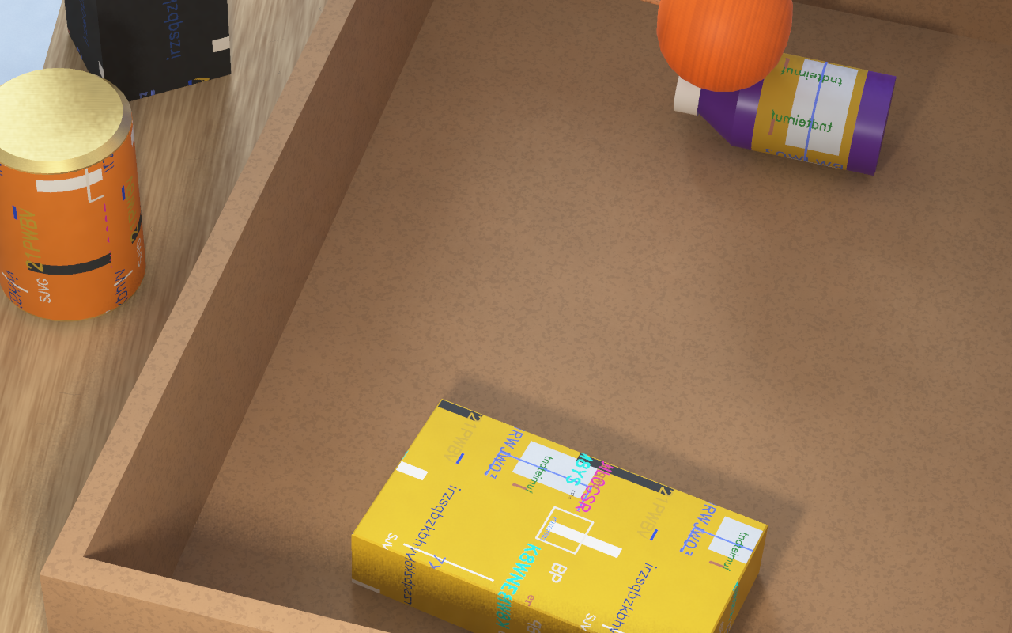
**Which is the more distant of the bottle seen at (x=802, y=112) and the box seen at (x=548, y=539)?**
the bottle

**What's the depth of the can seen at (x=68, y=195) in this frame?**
115.9 cm

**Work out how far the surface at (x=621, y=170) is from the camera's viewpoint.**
131.4 cm

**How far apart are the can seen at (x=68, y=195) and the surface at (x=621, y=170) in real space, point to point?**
31.1 cm

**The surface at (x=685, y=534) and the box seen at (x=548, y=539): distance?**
6.2 cm

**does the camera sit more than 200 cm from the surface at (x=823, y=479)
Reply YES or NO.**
NO

